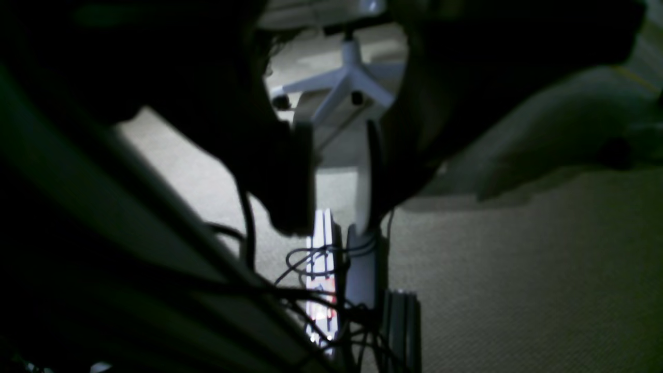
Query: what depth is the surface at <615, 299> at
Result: 493 mm
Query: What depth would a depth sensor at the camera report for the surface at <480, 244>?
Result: 612 mm
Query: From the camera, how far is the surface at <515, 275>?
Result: 559 mm
